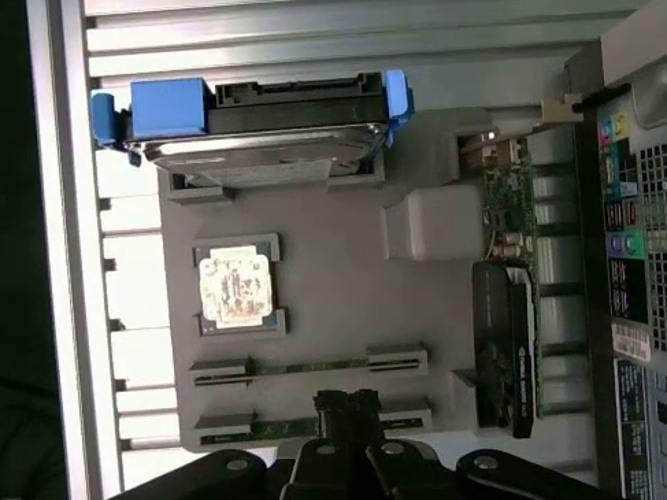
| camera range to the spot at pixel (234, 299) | 33.0cm |
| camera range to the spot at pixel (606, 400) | 34.7cm |
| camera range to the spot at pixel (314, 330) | 34.5cm |
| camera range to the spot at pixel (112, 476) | 35.1cm |
